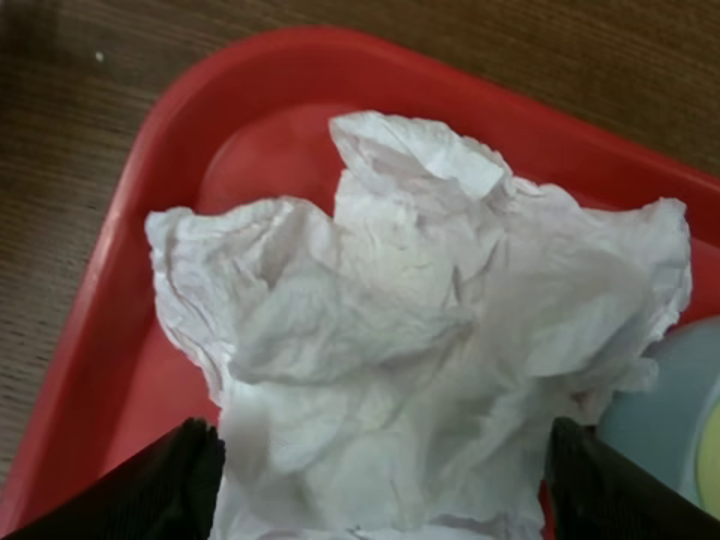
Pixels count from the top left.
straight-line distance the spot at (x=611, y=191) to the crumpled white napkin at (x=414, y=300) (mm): 78
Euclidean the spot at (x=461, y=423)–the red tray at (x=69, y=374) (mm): 88
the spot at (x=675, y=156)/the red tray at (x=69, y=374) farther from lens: spot at (x=675, y=156)
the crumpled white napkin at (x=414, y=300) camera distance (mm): 113
